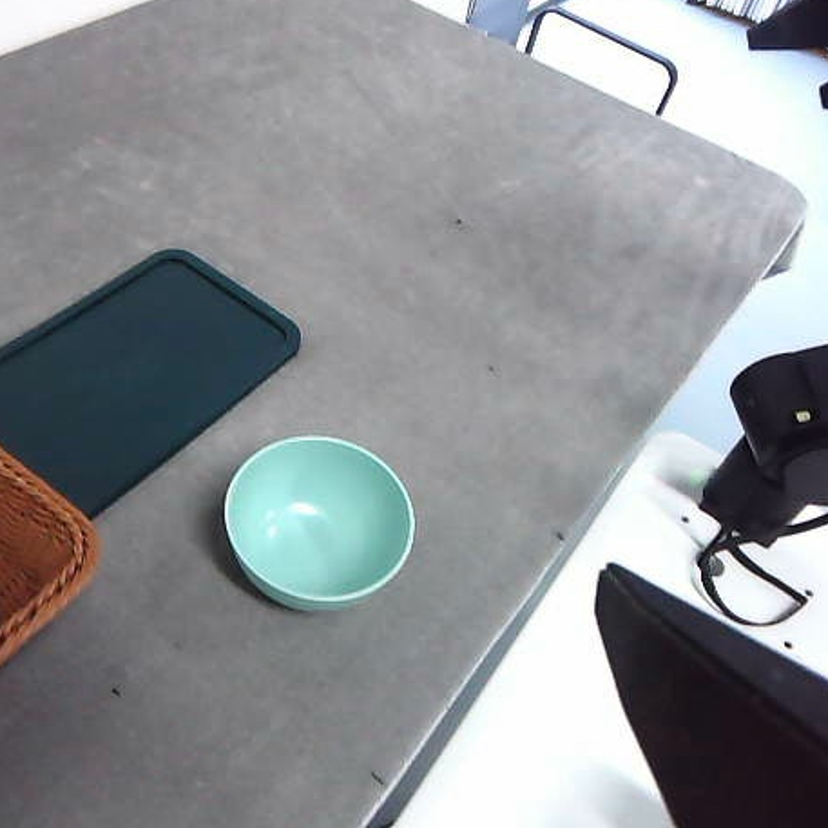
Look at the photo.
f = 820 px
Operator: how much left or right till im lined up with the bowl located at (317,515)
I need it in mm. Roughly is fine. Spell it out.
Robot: Right: thirteen millimetres
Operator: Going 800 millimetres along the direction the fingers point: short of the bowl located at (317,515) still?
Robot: No
